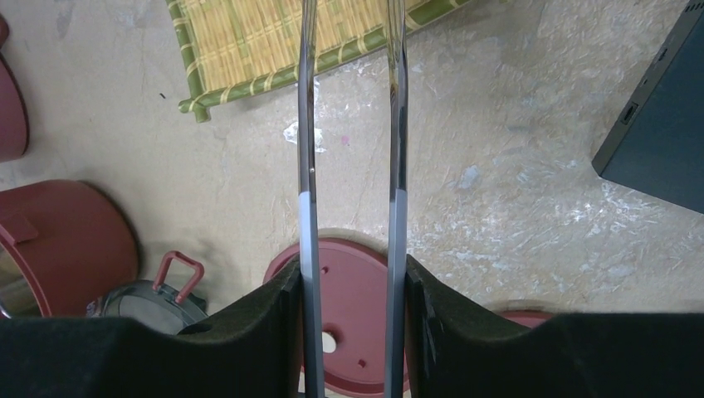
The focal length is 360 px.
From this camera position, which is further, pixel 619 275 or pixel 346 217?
pixel 346 217

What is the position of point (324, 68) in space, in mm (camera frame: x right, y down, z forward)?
(-21, -81, 215)

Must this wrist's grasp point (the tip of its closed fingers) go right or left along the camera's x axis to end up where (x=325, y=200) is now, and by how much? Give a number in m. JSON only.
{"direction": "left", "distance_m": 0.022}

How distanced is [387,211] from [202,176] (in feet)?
0.535

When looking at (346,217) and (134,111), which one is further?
(134,111)

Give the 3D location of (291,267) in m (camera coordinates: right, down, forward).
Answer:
(-0.024, 0.023, 0.129)

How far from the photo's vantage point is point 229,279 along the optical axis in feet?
1.100

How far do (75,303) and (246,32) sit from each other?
27.7 centimetres

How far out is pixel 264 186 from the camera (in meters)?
0.279

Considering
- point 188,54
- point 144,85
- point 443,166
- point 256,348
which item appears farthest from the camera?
point 144,85

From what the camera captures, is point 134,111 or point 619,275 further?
point 134,111

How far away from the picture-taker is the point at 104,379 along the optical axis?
3.2 centimetres

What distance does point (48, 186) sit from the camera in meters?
0.337

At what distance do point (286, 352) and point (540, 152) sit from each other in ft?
0.553

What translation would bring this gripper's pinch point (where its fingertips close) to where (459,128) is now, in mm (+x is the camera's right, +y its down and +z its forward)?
(60, -69, 59)

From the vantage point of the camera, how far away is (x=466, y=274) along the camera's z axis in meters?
0.238

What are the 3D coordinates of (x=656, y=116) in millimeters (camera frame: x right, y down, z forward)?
(124, -37, 149)

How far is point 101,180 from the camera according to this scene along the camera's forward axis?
0.360 metres

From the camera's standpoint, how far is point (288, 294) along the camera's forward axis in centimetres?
10.0

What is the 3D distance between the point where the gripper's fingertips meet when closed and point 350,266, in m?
0.122

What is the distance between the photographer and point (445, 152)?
0.215 meters

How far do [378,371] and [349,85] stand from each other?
0.736 ft

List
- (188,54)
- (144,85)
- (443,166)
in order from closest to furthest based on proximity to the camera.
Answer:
(443,166), (188,54), (144,85)

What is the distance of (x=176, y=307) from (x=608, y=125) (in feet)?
1.101

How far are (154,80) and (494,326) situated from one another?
1.020 feet

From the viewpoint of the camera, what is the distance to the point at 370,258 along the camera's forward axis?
252 mm

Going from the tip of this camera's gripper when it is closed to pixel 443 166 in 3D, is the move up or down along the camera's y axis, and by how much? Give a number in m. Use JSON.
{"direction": "up", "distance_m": 0.049}
